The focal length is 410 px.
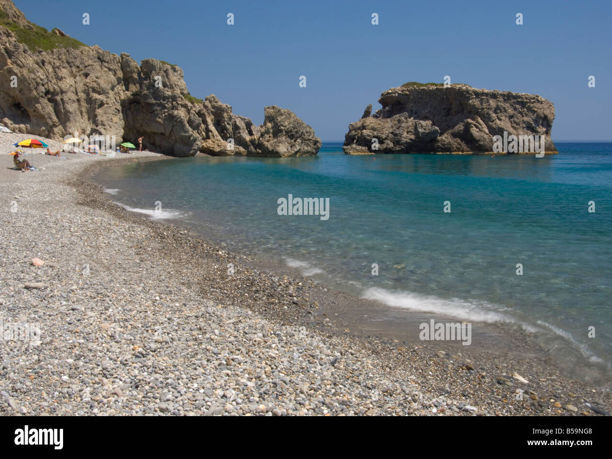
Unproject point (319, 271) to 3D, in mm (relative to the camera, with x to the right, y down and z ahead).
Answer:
(419, 1320, 12698)

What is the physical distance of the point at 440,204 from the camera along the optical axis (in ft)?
85.7

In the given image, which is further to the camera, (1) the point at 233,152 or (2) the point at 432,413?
(1) the point at 233,152

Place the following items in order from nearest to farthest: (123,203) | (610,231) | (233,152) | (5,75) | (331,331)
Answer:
(331,331)
(610,231)
(123,203)
(5,75)
(233,152)

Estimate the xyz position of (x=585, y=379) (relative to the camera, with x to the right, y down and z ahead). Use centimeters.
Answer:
(503, 271, 738)

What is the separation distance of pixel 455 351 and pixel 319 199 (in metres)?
20.7

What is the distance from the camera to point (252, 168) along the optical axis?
5224 cm

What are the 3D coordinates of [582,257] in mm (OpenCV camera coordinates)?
(9685, 993, 14315)

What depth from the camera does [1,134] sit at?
44.4m

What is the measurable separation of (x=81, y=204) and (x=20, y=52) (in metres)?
41.4

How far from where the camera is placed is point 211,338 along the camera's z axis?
299 inches

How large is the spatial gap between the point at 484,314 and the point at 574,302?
2635 mm

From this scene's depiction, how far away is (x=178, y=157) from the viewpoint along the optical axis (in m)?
63.9

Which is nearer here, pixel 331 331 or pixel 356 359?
pixel 356 359

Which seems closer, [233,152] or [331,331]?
[331,331]

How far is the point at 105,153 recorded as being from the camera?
53232 millimetres

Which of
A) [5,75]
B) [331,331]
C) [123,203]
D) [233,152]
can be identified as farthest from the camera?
[233,152]

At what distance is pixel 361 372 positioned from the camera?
6.90m

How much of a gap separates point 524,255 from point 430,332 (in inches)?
297

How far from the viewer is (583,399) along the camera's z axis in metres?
6.74

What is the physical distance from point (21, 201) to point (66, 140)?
35.1 m

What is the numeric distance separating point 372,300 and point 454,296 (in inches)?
90.0

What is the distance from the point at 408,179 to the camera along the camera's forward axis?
42.3 m
